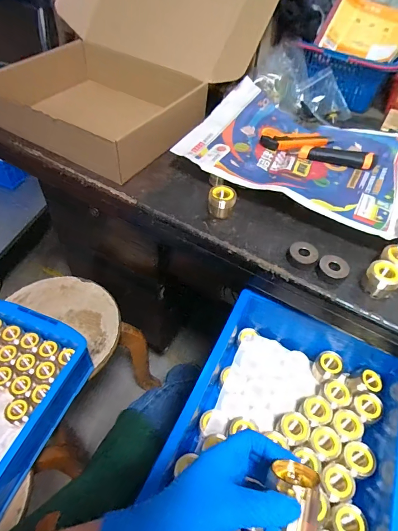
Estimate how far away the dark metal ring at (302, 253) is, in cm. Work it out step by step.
Edge pixels: (286, 254), (318, 254)
Real size ≈ 4.6 cm
Apparent size = 318 - 286 = 32 px
Focal length ≈ 350 px
Depth = focal length × real size / apparent size = 350 × 4.6 / 32 = 50.3 cm
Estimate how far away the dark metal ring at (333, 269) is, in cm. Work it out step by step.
Edge pixels: (316, 269), (350, 269)
Real size ≈ 4.6 cm
Apparent size = 350 - 316 = 34 px
Depth = focal length × real size / apparent size = 350 × 4.6 / 34 = 47.4 cm
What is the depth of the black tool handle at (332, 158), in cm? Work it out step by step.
Edge pixels: (297, 153), (376, 162)
Real size ≈ 13.8 cm
Apparent size = √((376 - 297)² + (162 - 153)²) = 80 px
Depth = focal length × real size / apparent size = 350 × 13.8 / 80 = 60.4 cm
